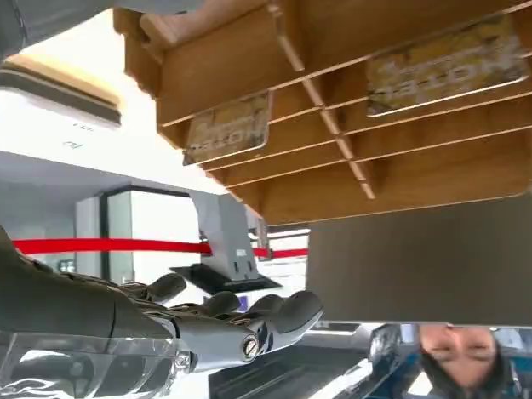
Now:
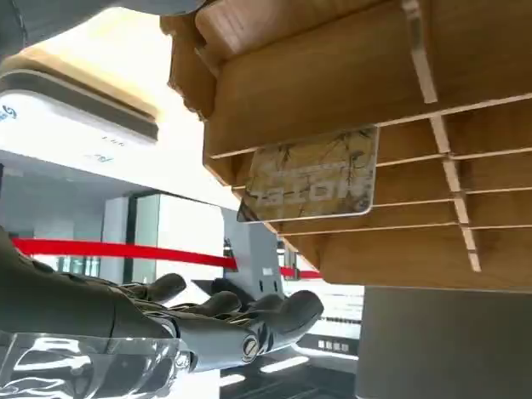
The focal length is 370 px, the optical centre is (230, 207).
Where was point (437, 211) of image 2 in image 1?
[332, 152]
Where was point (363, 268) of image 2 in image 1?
[296, 208]
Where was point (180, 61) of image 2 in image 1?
[131, 54]
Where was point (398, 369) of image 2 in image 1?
[336, 293]
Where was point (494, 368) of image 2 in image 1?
[404, 279]
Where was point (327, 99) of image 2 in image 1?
[238, 74]
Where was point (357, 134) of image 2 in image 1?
[259, 97]
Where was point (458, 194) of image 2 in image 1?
[338, 135]
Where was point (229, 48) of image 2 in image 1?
[168, 42]
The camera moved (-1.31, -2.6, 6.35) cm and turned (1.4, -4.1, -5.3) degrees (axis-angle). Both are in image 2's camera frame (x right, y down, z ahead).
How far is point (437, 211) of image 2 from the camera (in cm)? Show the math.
In image 1: (332, 152)
Lens distortion: small
Corrected for the turn = (332, 152) rotated by (-1.4, 4.1, 5.3) degrees = (365, 171)
Shift in x = 365 - 437 = -72 px
Pixels from centre = 365 - 230 = 135 px
Depth = (focal length · move right - pixels from centre · move ahead) / shift = (370 · (-1.31) - 135 · 6.35) / (-72) = (-484.7 - 857.25) / (-72) = -1341.95 / (-72) = 18.6 cm
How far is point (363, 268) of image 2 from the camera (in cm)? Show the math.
In image 1: (296, 208)
Lens distortion: small
Corrected for the turn = (296, 208) rotated by (-1.4, 4.1, 5.3) degrees = (323, 225)
Shift in y = 225 - 268 = -43 px
Pixels from centre = 225 - 207 = 18 px
Depth = (focal length · move down - pixels from centre · move ahead) / shift = (370 · (-2.6) - 18 · 6.35) / (-43) = (-962 - 114.3) / (-43) = -1076.3 / (-43) = 25.0 cm
